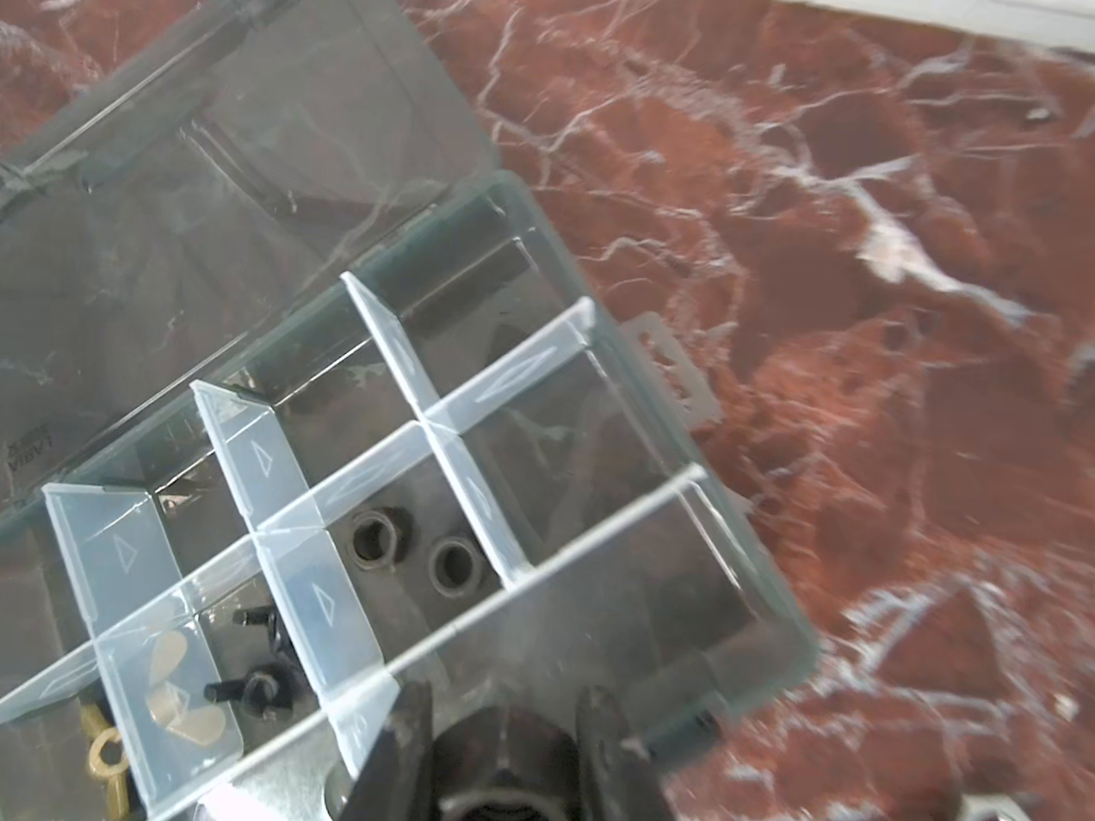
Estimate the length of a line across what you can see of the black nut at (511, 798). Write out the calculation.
Actual size ≈ 1.7 cm
Endpoints: (435, 797), (578, 800)
Apparent size = √((578 − 435)² + (800 − 797)²) = 143 px
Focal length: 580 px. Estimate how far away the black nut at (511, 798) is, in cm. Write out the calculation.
Distance from the camera = focal length × actual size ÷ apparent size = 580 × 1.7 ÷ 143 = 6.9 cm
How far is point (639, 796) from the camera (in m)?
0.067
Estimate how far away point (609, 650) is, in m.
0.234
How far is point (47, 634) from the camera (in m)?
0.279
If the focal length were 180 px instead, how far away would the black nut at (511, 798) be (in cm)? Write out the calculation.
Distance from the camera = focal length × actual size ÷ apparent size = 180 × 1.7 ÷ 143 = 2.1 cm
